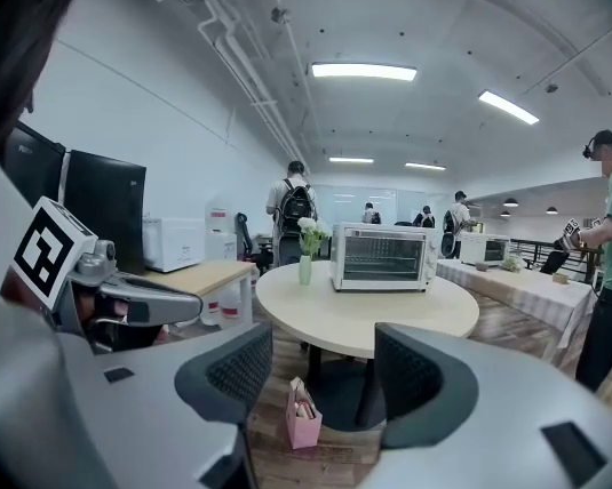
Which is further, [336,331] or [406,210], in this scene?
[406,210]

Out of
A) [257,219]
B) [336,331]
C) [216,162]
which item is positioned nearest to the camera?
[336,331]

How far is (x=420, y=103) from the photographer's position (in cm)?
271.7

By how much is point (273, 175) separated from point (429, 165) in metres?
4.59

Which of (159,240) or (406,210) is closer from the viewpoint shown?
(159,240)

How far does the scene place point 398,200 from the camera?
16.654 ft

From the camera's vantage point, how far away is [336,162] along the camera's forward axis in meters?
5.45

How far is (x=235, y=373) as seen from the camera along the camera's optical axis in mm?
65

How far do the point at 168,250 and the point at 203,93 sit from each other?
7.159 ft

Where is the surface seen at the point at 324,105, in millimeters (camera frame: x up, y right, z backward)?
(3271, 383, -3399)

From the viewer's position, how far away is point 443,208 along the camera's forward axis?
469.5 centimetres

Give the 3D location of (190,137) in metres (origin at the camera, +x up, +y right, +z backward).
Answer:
(1.228, -1.374, -1.648)

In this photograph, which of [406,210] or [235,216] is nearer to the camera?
[235,216]

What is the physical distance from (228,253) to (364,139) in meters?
5.10

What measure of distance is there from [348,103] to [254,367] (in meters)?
4.66

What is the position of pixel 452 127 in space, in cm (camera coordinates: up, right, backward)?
(312.5, 386.1, -315.0)

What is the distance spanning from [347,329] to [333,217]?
5.26 meters

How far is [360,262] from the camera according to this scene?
2.136 feet

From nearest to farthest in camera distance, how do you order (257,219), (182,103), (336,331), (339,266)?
(336,331)
(339,266)
(182,103)
(257,219)

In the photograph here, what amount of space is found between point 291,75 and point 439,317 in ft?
13.36

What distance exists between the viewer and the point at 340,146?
17.326ft

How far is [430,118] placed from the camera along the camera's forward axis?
310.7 cm

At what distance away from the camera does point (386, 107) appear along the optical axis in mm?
3178
